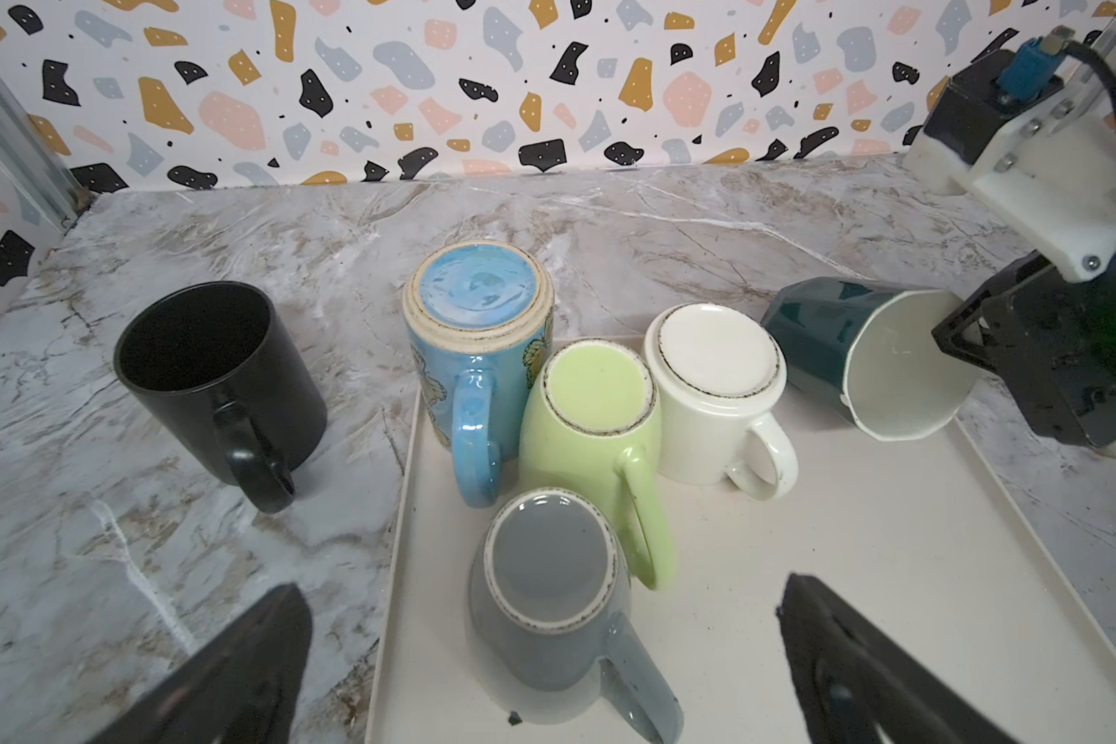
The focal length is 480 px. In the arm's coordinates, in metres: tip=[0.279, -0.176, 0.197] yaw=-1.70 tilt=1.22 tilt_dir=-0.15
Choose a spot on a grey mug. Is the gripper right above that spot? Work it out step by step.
Grey mug: pixel (558, 653)
Spot straight below the gripper: (534, 721)
Offset right in the picture ≈ 0.007 m
Offset up in the picture ≈ 0.013 m
Picture right, in the arm's axes = (cos(yaw), sin(yaw)) = (cos(-1.70), sin(-1.70)) = (-0.129, -0.992)
Picture up, in the arm's axes = (-sin(yaw), cos(yaw)) = (0.992, -0.129)
Move = offset right × picture right + offset up × picture up = 0.007 × (-0.129, -0.992) + 0.013 × (0.992, -0.129) = (0.012, -0.009) m
Target = tip + move = (0.279, -0.176) + (0.012, -0.009) = (0.291, -0.185) m
Distance to move = √(0.012² + (-0.009)²) = 0.015 m
Lined up (within 0.02 m)? 0.015 < 0.02, so yes
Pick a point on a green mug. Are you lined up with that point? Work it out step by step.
Green mug: pixel (590, 421)
Spot straight below the gripper: (534, 721)
Offset right in the picture ≈ 0.024 m
Offset up in the picture ≈ 0.096 m
Picture right, in the arm's axes = (cos(yaw), sin(yaw)) = (cos(-1.70), sin(-1.70)) = (-0.129, -0.992)
Picture up, in the arm's axes = (-sin(yaw), cos(yaw)) = (0.992, -0.129)
Move = offset right × picture right + offset up × picture up = 0.024 × (-0.129, -0.992) + 0.096 × (0.992, -0.129) = (0.092, -0.036) m
Target = tip + move = (0.279, -0.176) + (0.092, -0.036) = (0.371, -0.212) m
Distance to move = √(0.092² + (-0.036)²) = 0.099 m
Lined up (within 0.02 m)? 0.099 ≥ 0.02, so no
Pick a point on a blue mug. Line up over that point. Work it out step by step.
Blue mug: pixel (477, 293)
Spot straight below the gripper: (534, 721)
Offset right in the picture ≈ -0.034 m
Offset up in the picture ≈ 0.162 m
Picture right, in the arm's axes = (cos(yaw), sin(yaw)) = (cos(-1.70), sin(-1.70)) = (-0.129, -0.992)
Picture up, in the arm's axes = (-sin(yaw), cos(yaw)) = (0.992, -0.129)
Move = offset right × picture right + offset up × picture up = -0.034 × (-0.129, -0.992) + 0.162 × (0.992, -0.129) = (0.165, 0.013) m
Target = tip + move = (0.279, -0.176) + (0.165, 0.013) = (0.444, -0.163) m
Distance to move = √(0.165² + 0.013²) = 0.166 m
Lined up before the move (within 0.02 m)? 0.166 ≥ 0.02, so no
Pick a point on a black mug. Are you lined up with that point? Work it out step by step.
Black mug: pixel (206, 356)
Spot straight below the gripper: (534, 721)
Offset right in the picture ≈ -0.213 m
Offset up in the picture ≈ 0.175 m
Picture right, in the arm's axes = (cos(yaw), sin(yaw)) = (cos(-1.70), sin(-1.70)) = (-0.129, -0.992)
Picture up, in the arm's axes = (-sin(yaw), cos(yaw)) = (0.992, -0.129)
Move = offset right × picture right + offset up × picture up = -0.213 × (-0.129, -0.992) + 0.175 × (0.992, -0.129) = (0.201, 0.189) m
Target = tip + move = (0.279, -0.176) + (0.201, 0.189) = (0.480, 0.013) m
Distance to move = √(0.201² + 0.189²) = 0.276 m
Lined up (within 0.02 m)? 0.276 ≥ 0.02, so no
